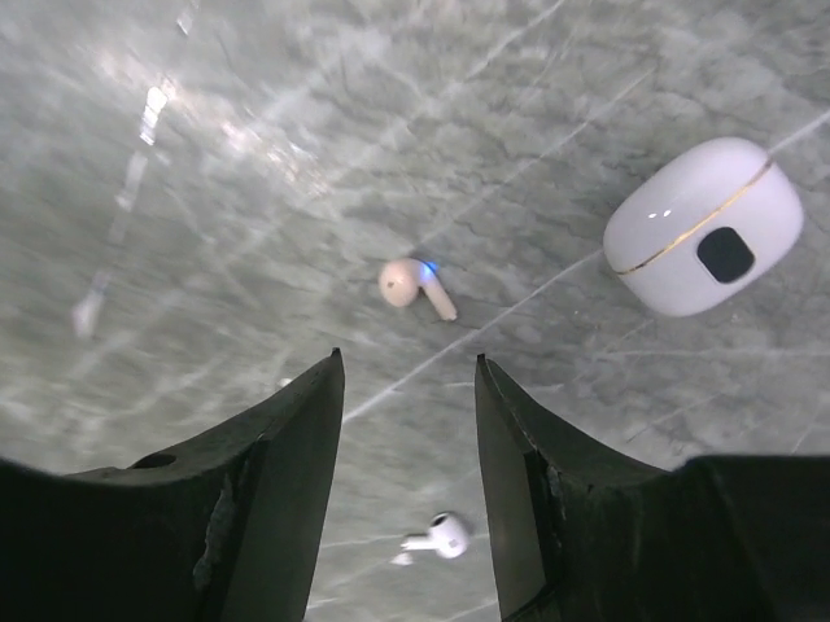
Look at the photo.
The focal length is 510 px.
- gripper tip distance to the beige earbud located at (415, 284): 4 centimetres
- the white earbud located at (435, 537) offset from gripper (L/R): right by 1 centimetre
